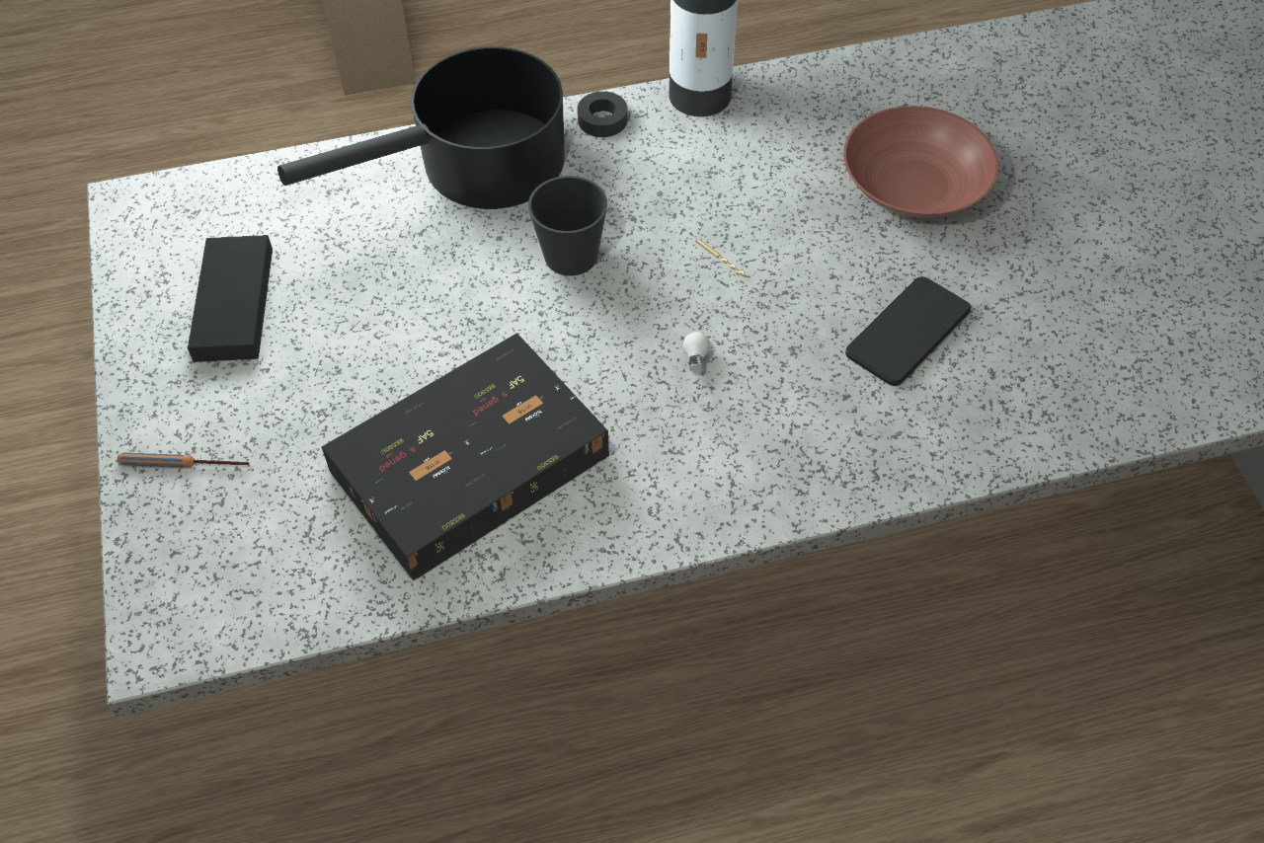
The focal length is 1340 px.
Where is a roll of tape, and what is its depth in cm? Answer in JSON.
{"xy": [602, 105], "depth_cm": 162.3}
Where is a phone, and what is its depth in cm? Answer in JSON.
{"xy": [908, 331], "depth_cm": 141.9}
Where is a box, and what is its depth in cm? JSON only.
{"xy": [230, 299], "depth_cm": 143.0}
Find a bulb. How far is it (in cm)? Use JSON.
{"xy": [696, 349], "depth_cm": 138.8}
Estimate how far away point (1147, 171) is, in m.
1.566
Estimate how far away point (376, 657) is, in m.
1.888
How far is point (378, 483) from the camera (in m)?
1.270
